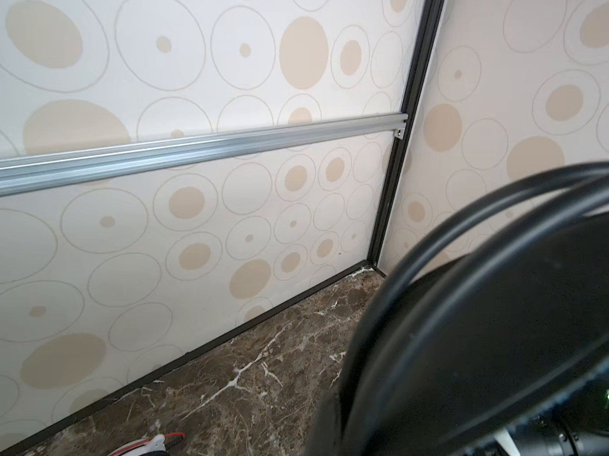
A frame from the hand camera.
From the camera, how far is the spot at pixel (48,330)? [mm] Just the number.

520

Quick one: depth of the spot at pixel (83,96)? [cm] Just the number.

40.8

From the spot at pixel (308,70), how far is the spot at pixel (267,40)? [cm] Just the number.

9.2

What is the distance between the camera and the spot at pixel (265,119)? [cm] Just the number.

55.5

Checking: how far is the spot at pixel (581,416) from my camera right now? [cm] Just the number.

20.3

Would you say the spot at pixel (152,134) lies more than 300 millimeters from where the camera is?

Yes.

